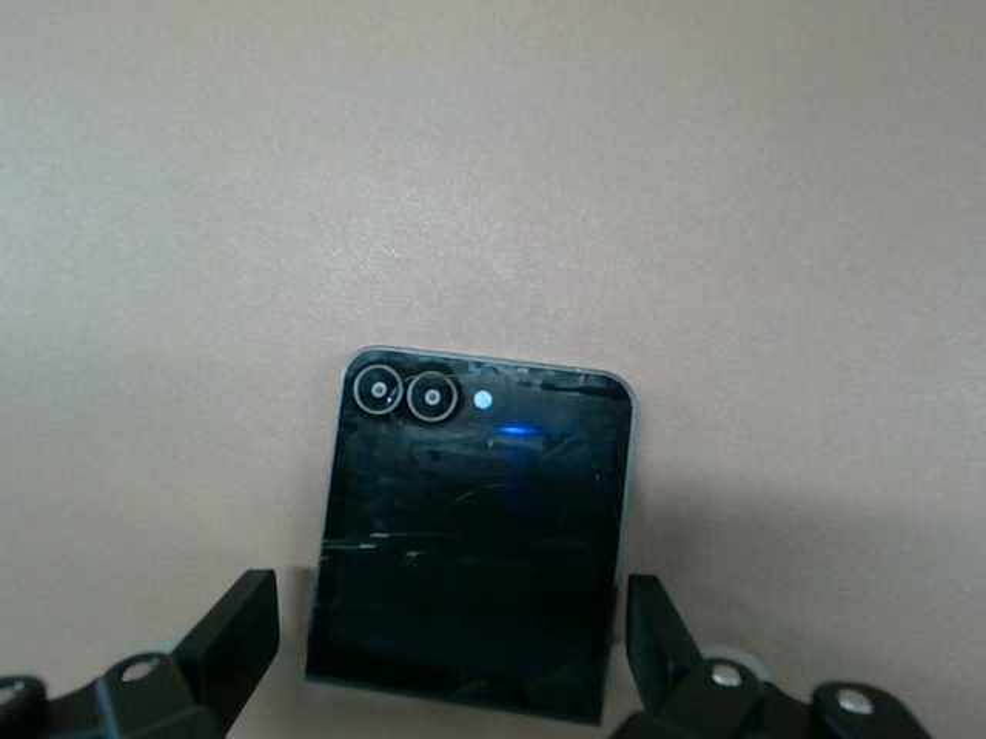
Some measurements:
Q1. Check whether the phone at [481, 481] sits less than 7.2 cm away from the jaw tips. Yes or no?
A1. yes

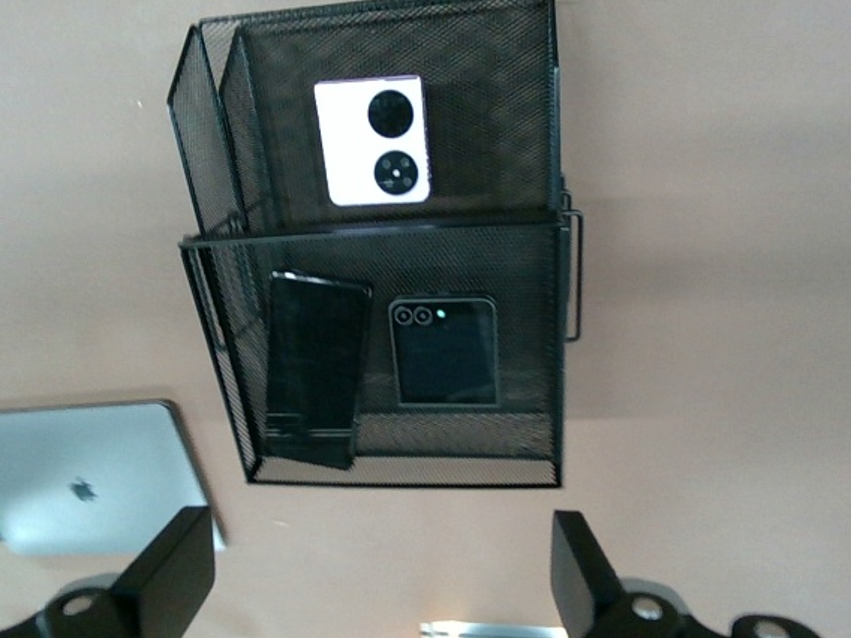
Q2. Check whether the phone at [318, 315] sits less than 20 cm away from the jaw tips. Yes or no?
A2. no

